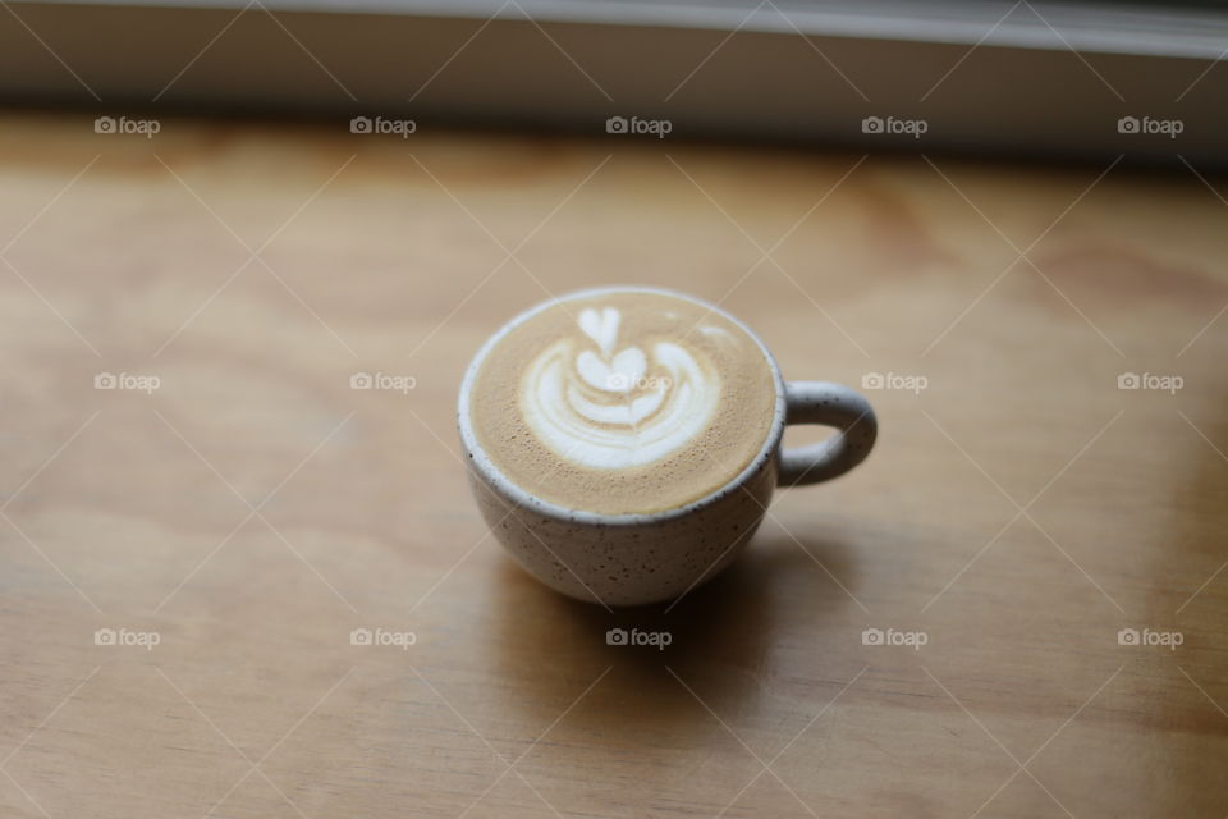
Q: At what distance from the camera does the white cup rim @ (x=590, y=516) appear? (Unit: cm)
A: About 46.7 cm
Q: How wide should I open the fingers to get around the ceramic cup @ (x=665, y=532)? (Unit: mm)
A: About 90 mm
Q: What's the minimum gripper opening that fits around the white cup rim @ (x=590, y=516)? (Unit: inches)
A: About 3.7 in
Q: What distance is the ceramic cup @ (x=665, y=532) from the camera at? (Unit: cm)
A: About 47.1 cm
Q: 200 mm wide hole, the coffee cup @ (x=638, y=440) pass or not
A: Yes
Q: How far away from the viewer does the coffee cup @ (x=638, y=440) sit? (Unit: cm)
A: About 48.8 cm
